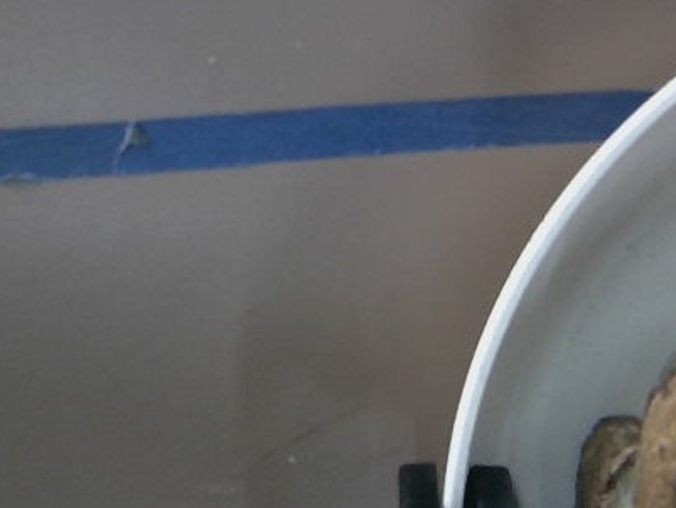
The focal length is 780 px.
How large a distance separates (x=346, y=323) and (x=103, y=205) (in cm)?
5.4

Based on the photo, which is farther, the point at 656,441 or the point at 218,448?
the point at 218,448

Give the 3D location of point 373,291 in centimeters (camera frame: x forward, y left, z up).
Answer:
(16.5, -0.8, -0.8)

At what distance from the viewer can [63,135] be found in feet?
0.505

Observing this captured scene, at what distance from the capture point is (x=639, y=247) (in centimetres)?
16.4

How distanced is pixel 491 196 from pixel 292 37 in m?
0.052

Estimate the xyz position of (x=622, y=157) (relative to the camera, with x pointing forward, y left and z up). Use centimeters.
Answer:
(15.1, -5.6, 1.9)

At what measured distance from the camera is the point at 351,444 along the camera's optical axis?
17.3 centimetres

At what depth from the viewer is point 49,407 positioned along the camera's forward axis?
0.547ft

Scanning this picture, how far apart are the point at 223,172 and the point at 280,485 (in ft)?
0.228

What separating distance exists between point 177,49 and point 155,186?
0.088 feet

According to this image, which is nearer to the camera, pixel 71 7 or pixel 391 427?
pixel 71 7

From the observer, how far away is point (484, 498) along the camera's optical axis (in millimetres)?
142

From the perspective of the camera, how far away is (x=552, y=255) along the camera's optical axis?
0.518 ft

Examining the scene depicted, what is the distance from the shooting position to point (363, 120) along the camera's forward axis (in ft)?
0.513

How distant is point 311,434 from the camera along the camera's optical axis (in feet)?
0.563

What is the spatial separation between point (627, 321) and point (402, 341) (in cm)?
4.9

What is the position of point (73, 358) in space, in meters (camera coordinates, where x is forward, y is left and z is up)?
(0.165, 0.054, -0.021)

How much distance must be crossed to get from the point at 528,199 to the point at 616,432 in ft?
0.172

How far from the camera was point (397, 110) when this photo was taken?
0.156 metres
